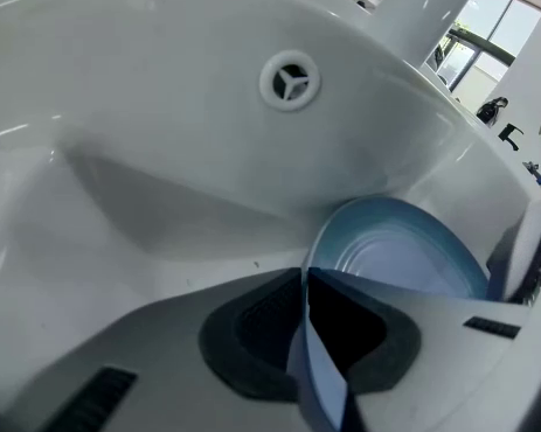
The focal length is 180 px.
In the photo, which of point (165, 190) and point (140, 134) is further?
point (165, 190)

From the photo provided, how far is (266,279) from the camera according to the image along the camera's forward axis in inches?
3.80

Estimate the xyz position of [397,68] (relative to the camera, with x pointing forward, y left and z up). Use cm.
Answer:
(6.1, -7.0, 8.2)

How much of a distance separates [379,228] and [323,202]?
0.206ft

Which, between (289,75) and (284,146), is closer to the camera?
(289,75)

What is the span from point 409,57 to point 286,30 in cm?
9.6

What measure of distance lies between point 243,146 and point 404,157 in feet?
0.50

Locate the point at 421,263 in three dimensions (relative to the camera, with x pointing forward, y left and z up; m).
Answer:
(0.146, -0.154, -0.058)

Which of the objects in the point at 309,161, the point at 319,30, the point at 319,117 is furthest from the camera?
the point at 309,161

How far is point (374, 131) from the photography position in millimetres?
106

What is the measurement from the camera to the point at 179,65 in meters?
0.04

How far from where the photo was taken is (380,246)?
0.15 m

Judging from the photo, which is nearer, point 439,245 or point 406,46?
point 406,46

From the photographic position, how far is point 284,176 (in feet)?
0.39

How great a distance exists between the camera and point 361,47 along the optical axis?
5.0 cm

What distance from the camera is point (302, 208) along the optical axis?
0.469 ft

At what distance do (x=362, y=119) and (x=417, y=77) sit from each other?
0.212ft

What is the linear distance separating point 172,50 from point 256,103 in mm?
38

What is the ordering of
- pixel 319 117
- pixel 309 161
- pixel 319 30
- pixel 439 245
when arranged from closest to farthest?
pixel 319 30 → pixel 319 117 → pixel 309 161 → pixel 439 245

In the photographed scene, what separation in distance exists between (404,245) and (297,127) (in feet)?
0.52

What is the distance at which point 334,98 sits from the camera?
0.234 feet

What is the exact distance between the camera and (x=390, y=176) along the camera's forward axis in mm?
149

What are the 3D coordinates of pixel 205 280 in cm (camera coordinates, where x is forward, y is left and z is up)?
(12.5, 4.7, -4.7)
